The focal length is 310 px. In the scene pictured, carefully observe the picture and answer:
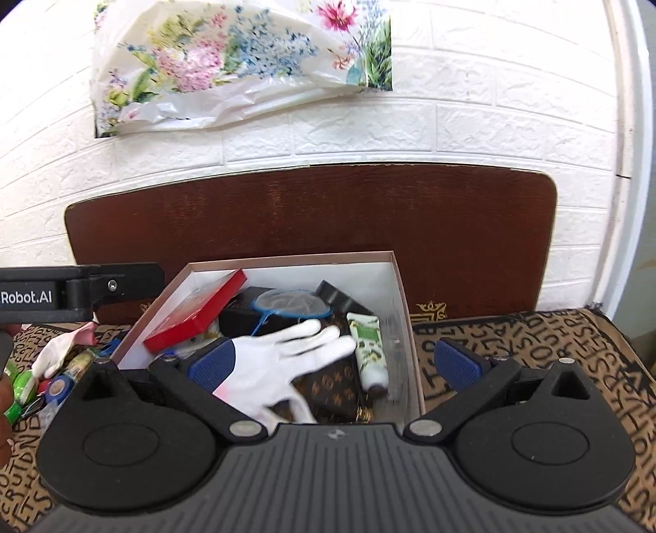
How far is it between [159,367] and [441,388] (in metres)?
0.337

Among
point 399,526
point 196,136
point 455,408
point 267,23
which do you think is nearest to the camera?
point 399,526

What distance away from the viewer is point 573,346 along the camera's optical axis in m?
0.348

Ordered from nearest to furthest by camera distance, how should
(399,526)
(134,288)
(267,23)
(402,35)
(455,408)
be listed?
(399,526) < (455,408) < (134,288) < (267,23) < (402,35)

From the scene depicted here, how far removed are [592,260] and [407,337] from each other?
1.655 ft

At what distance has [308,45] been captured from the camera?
0.279m

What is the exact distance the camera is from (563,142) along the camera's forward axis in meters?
0.375

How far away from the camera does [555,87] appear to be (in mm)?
337

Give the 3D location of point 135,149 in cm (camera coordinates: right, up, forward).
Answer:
(-32.2, 18.9, 38.9)

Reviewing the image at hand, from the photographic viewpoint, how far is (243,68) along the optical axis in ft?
1.030

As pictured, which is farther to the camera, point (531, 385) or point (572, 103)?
point (572, 103)

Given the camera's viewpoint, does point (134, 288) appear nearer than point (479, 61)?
Yes

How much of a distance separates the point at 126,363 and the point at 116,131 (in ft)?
1.123

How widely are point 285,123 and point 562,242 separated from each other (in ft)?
1.682

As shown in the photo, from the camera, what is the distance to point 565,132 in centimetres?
36.8

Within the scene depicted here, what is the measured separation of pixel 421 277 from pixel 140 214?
0.449 m

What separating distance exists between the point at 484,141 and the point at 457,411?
437mm

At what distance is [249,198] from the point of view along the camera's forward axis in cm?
39.9

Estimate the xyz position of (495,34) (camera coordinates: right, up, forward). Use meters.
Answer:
(0.238, 0.350, 0.312)

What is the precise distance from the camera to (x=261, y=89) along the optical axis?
13.21 inches

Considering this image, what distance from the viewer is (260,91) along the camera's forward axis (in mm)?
337

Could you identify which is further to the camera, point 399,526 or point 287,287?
point 287,287

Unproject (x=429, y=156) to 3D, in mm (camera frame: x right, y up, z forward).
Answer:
(133, 157, 402)
